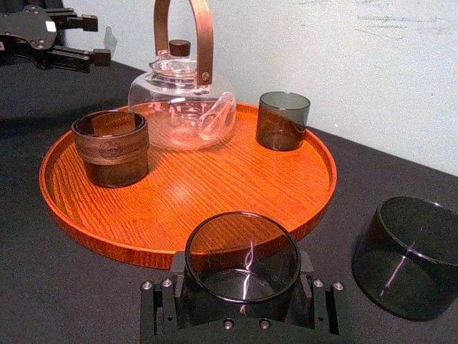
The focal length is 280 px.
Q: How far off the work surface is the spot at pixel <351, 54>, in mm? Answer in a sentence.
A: Relative to the work surface, the height of the spot at pixel <351, 54> is 112 mm.
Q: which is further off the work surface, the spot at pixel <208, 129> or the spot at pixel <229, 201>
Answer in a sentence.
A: Of the spot at pixel <208, 129> and the spot at pixel <229, 201>, the spot at pixel <208, 129> is higher.
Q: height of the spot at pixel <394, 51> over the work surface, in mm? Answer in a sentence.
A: Measured up from the work surface, the spot at pixel <394, 51> is at 124 mm.
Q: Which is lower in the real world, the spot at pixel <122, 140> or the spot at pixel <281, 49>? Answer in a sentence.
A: Of the spot at pixel <122, 140> and the spot at pixel <281, 49>, the spot at pixel <122, 140> is lower.
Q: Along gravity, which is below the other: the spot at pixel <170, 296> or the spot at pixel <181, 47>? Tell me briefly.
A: The one that's lower is the spot at pixel <170, 296>.
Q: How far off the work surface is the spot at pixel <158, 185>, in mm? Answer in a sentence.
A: Measured up from the work surface, the spot at pixel <158, 185> is at 0 mm.
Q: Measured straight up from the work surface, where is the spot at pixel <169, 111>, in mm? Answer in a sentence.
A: Relative to the work surface, the height of the spot at pixel <169, 111> is 57 mm.
